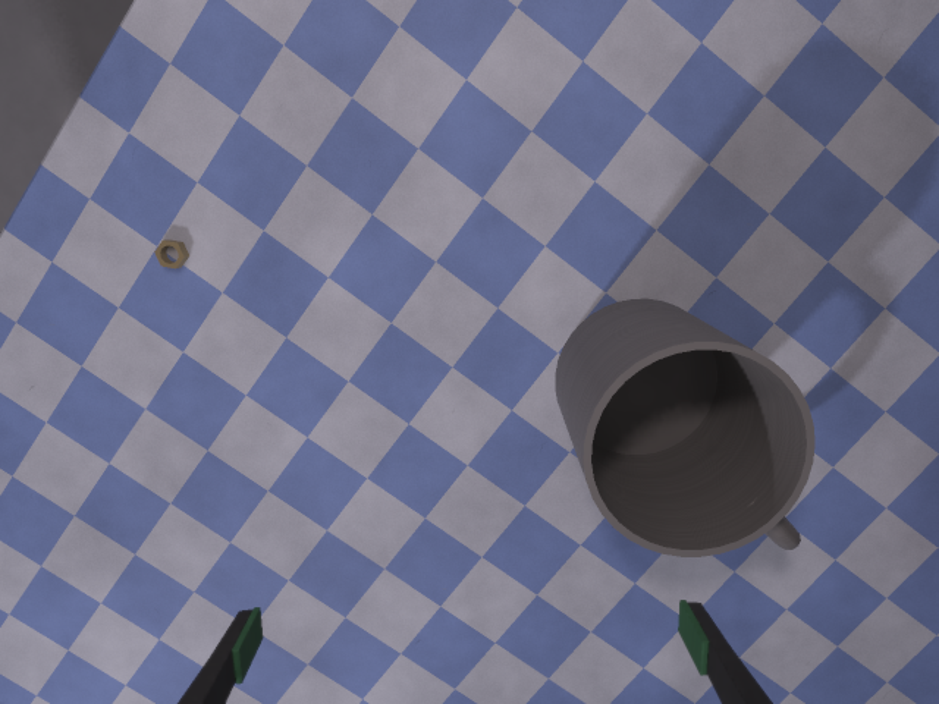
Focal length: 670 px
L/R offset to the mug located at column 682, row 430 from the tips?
11.2 cm to the right.
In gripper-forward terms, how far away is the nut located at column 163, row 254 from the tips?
20.5 cm.
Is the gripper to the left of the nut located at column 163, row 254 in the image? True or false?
False.
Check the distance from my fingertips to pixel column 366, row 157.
23.8 cm.
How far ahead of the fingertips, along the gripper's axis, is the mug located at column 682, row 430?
19.9 cm.
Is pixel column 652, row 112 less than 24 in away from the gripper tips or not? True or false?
True.
